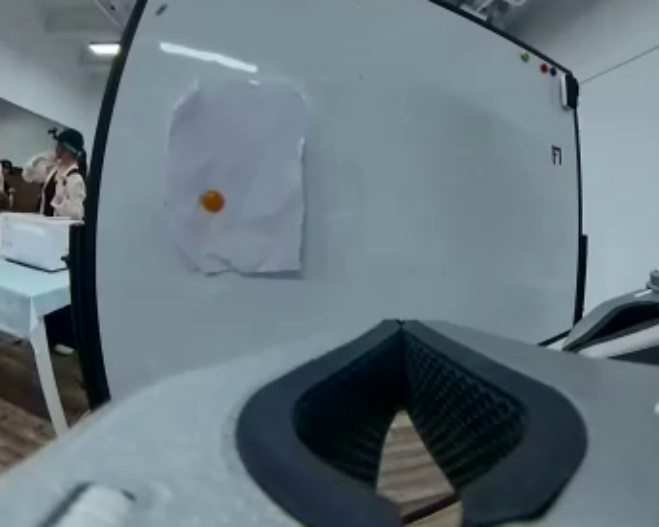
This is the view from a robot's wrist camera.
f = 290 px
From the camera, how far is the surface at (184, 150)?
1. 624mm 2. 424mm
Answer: 2
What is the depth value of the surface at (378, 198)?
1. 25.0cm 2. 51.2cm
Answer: 2
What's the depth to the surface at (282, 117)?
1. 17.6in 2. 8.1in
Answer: 1
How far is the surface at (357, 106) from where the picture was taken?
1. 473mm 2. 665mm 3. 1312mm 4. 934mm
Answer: 1
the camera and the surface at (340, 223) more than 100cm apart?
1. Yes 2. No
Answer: 2
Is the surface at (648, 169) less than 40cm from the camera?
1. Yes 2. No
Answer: 2
